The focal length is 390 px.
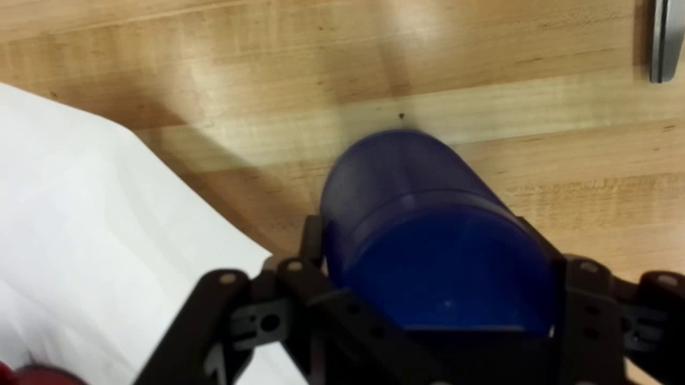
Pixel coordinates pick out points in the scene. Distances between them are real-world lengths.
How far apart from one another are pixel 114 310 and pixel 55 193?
7.7 cm

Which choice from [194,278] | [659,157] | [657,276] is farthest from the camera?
[194,278]

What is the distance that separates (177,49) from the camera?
7.65 inches

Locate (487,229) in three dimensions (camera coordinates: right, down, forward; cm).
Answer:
(4.3, 1.1, 11.7)

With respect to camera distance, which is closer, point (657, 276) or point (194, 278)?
point (657, 276)

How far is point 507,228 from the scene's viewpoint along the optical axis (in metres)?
0.118

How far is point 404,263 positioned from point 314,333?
0.034 m

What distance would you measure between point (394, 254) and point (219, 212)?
131 mm

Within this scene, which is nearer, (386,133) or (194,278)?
(386,133)

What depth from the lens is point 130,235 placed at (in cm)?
22.3

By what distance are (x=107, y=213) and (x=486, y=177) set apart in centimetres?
20.7

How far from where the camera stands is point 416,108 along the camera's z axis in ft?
0.636

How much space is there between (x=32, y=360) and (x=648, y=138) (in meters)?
0.378

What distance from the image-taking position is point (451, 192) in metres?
0.126

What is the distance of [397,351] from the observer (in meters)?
0.077

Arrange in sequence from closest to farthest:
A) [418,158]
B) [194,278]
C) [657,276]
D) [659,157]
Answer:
[657,276]
[418,158]
[659,157]
[194,278]

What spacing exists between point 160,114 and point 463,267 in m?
0.169

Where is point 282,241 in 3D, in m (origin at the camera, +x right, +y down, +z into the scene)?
(-0.034, 0.027, 0.218)

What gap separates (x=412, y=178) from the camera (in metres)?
0.139

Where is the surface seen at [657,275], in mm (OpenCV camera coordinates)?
(92, 24, 115)

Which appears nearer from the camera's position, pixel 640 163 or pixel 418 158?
pixel 418 158

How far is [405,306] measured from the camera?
11.7cm

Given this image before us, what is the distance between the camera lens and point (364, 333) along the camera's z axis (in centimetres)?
8.4
